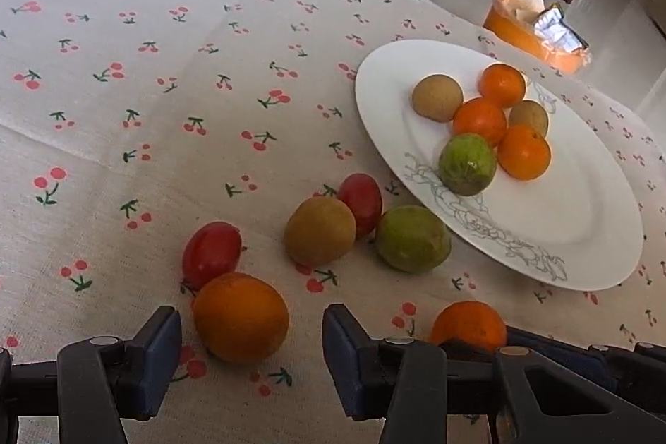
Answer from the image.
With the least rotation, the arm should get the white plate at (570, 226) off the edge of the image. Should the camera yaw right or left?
Left.

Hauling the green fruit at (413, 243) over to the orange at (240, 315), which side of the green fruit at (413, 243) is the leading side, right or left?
Left.

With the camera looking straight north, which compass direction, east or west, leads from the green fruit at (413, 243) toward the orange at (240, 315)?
West.

